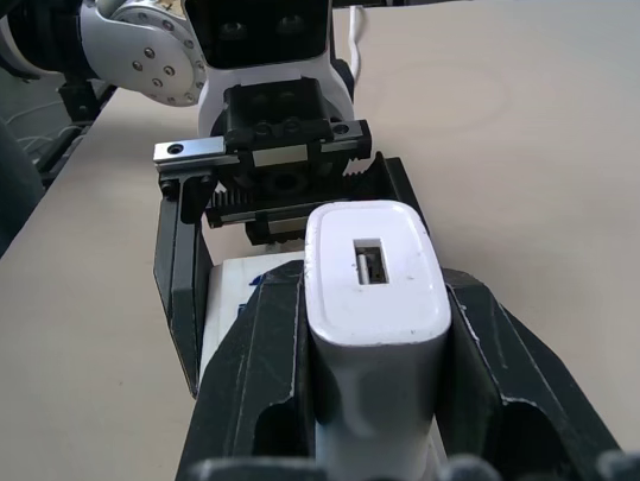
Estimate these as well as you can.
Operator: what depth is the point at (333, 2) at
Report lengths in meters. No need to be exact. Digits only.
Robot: 0.15
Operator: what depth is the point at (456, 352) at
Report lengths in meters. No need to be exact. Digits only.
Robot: 0.07
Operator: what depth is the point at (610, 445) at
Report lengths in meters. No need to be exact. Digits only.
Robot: 0.06
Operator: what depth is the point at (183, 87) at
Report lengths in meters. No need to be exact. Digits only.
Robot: 0.24
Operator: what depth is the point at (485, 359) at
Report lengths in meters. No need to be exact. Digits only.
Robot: 0.06
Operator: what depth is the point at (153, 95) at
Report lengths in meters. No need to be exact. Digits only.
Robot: 0.25
